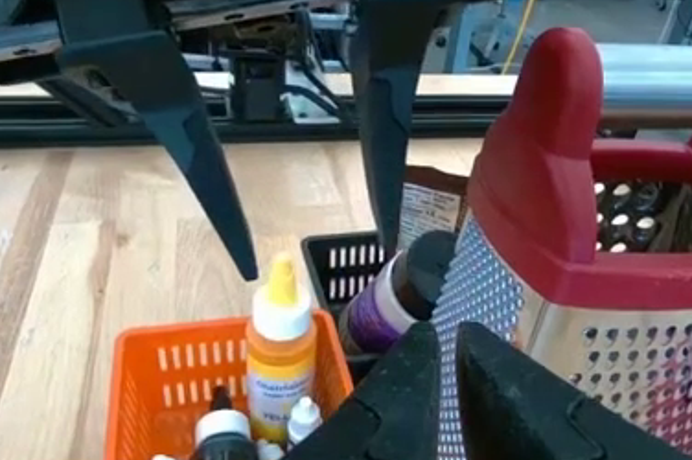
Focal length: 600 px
Planning a pinch grasp on the bottle at (282, 333): how wide is it, in centimetres?
Approximately 3.1 centimetres.

Work out how far the black basket at (343, 256) is from the camera's viewpoint. Measure in centimetres.
Approximately 40.3 centimetres.

i need the depth for the bottle at (282, 333)
Measure in centimetres.
Approximately 27.8 centimetres.

